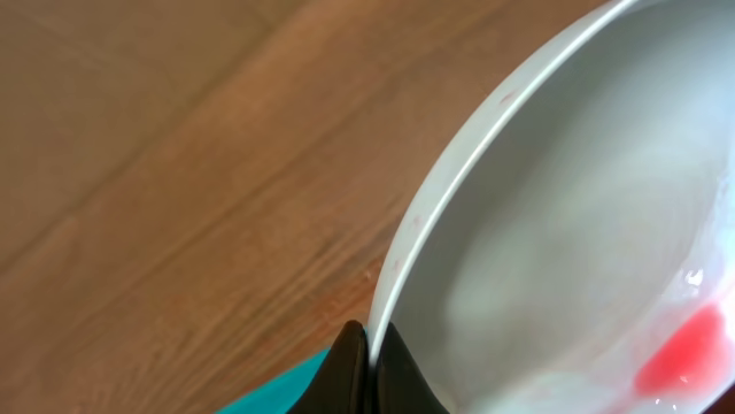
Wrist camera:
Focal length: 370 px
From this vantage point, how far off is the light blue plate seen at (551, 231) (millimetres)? It's about 122 millimetres away.
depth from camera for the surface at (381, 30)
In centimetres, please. Approximately 35.4 centimetres.
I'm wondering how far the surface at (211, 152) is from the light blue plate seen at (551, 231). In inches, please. They're about 15.3 inches apart.
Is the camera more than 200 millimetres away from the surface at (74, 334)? Yes.
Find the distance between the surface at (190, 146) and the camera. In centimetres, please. I'd say 44.1 centimetres.
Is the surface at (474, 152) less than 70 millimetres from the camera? No.
